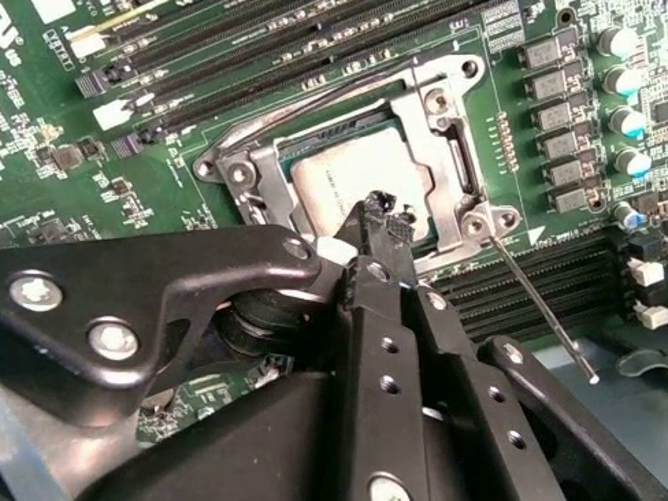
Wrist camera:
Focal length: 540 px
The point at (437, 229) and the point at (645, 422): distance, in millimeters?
98mm
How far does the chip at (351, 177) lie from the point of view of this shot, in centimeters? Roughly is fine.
18cm
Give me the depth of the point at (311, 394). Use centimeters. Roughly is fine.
8cm
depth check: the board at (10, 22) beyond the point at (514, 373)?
yep
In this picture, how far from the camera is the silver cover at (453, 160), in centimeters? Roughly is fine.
18cm
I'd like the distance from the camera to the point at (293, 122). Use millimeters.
181mm
